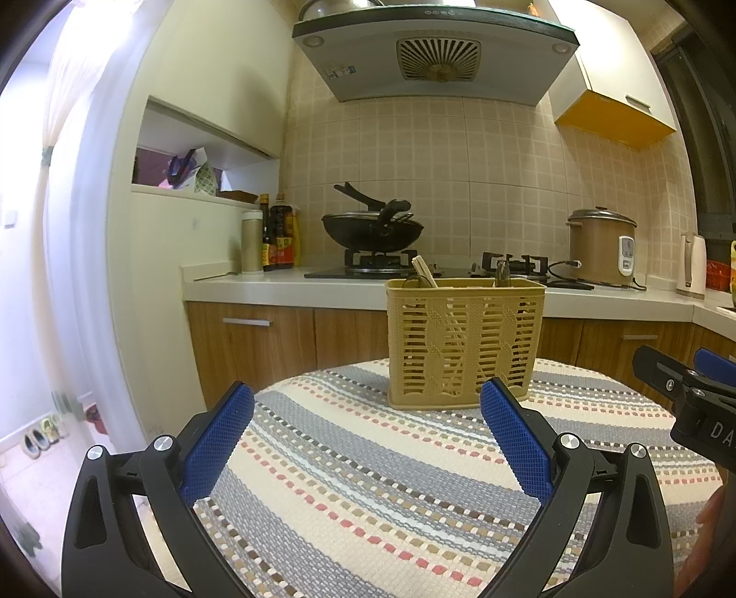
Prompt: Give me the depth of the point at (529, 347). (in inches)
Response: Depth: 11.7 inches.

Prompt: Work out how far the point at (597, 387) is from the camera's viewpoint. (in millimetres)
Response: 299 millimetres or so.

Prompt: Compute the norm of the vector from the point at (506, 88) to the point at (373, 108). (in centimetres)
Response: Approximately 58.5 centimetres.

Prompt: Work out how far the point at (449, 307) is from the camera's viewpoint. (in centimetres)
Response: Approximately 29.0 centimetres.

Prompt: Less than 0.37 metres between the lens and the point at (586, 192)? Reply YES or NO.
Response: NO.

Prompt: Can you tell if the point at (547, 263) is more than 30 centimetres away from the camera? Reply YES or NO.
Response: YES.

